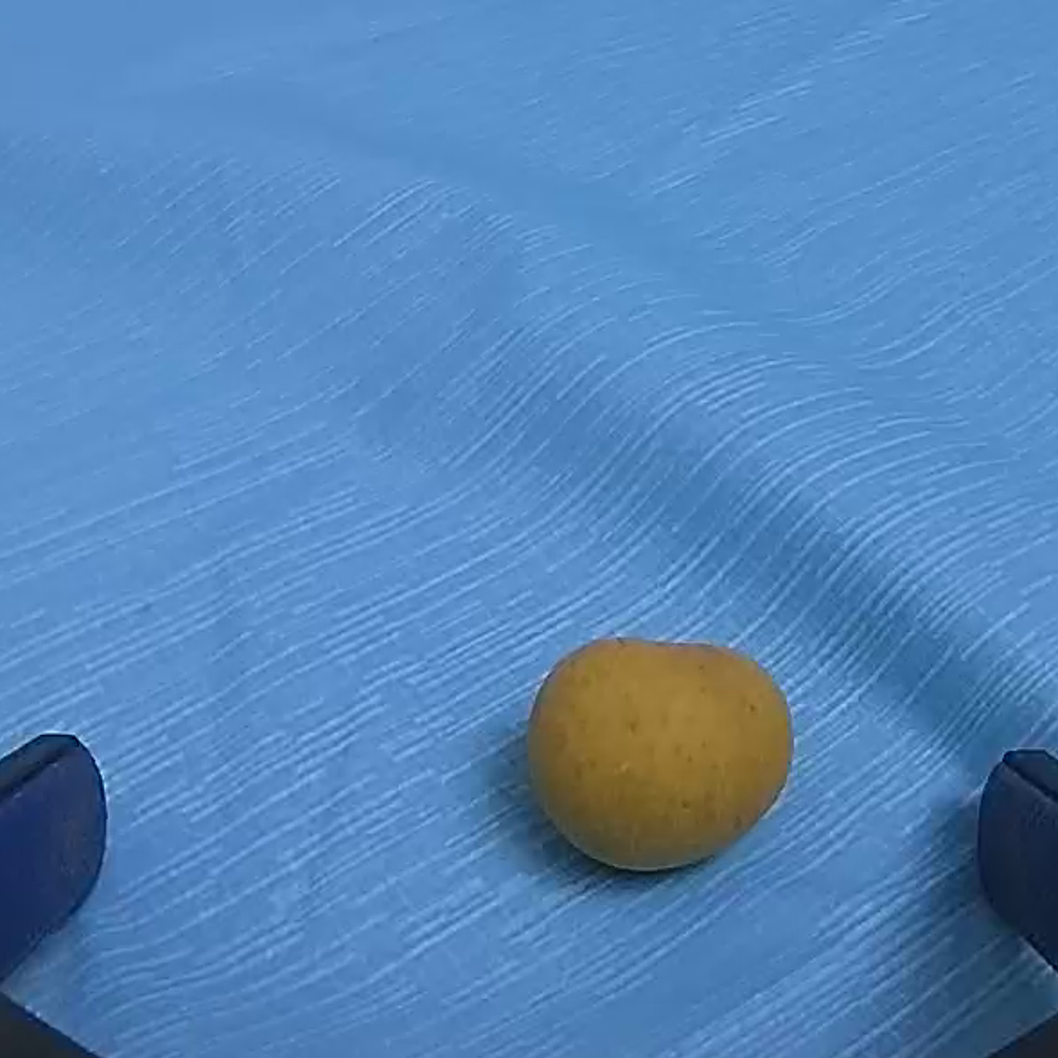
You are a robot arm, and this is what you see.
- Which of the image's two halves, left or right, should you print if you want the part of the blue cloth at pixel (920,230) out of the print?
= left
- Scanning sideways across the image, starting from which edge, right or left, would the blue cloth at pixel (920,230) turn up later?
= left
